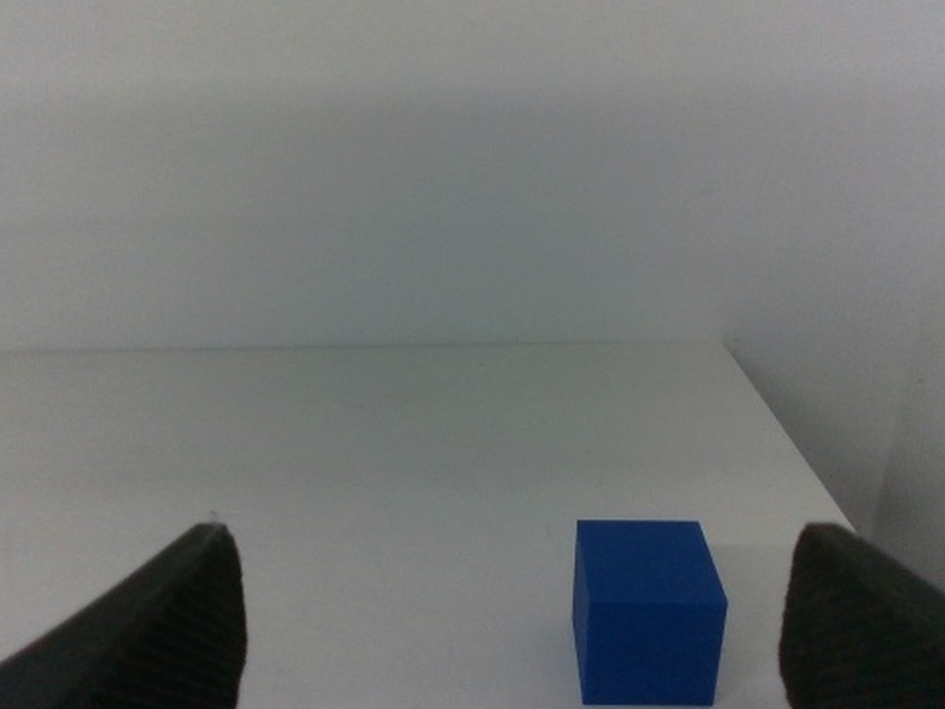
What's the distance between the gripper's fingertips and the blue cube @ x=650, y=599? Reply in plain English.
The separation between the fingertips and the blue cube @ x=650, y=599 measures 8.2 inches.

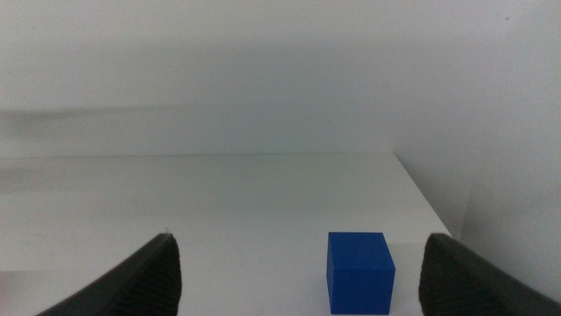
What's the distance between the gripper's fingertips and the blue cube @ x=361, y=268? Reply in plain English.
The separation between the fingertips and the blue cube @ x=361, y=268 measures 8.1 inches.

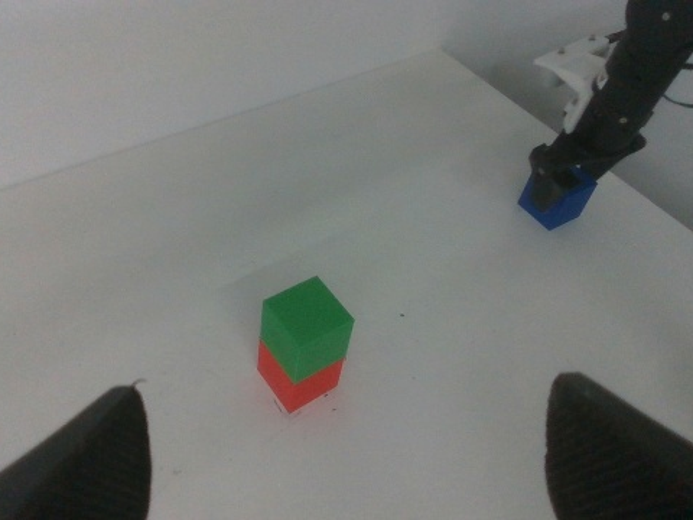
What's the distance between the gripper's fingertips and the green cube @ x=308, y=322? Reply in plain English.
The separation between the fingertips and the green cube @ x=308, y=322 measures 14.0 inches.

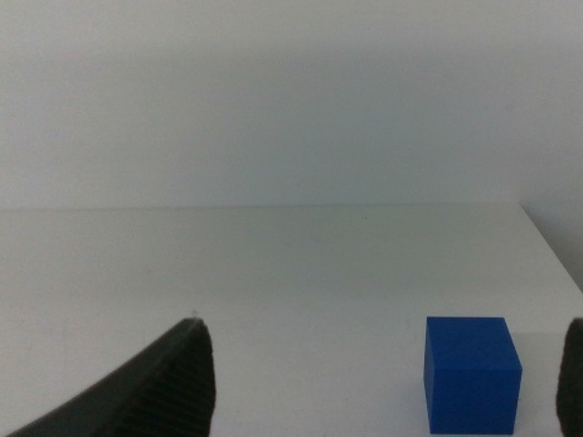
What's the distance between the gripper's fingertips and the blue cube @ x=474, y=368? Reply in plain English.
The separation between the fingertips and the blue cube @ x=474, y=368 measures 8.2 inches.

